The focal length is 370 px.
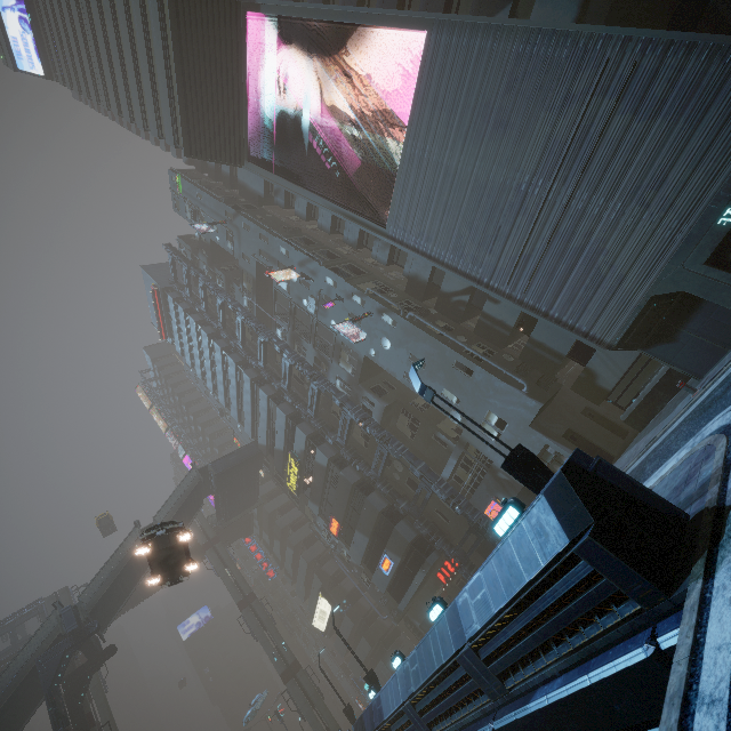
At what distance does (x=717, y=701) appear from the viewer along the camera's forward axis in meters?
3.31

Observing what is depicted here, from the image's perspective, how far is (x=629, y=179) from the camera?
12.2 meters

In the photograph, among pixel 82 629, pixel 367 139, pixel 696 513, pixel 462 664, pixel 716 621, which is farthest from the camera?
pixel 367 139

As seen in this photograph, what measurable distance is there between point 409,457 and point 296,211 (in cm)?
2121

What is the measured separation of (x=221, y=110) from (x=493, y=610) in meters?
31.7

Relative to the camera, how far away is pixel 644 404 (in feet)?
54.6

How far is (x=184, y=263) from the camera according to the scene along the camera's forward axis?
134ft

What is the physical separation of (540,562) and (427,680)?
7.74 meters

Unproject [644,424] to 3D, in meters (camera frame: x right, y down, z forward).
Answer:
(12.93, 2.72, 16.92)

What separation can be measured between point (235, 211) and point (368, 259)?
12.9 meters

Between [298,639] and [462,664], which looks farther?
[298,639]

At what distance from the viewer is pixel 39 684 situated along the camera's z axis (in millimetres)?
26109

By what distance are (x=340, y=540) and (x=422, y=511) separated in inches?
613

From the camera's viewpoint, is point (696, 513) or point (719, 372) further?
point (719, 372)

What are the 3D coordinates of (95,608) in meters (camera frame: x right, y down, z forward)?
(-21.01, 18.87, 28.42)

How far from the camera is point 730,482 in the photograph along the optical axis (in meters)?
6.05

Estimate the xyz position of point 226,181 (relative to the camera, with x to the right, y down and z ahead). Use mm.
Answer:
(-13562, -18027, 35719)

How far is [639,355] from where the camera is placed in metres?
16.6

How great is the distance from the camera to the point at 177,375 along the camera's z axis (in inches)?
2808

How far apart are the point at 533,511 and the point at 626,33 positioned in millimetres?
14222

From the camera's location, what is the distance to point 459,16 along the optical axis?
14.0 metres

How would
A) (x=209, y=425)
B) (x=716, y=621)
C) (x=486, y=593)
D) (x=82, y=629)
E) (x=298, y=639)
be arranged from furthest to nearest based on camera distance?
(x=298, y=639), (x=209, y=425), (x=82, y=629), (x=486, y=593), (x=716, y=621)
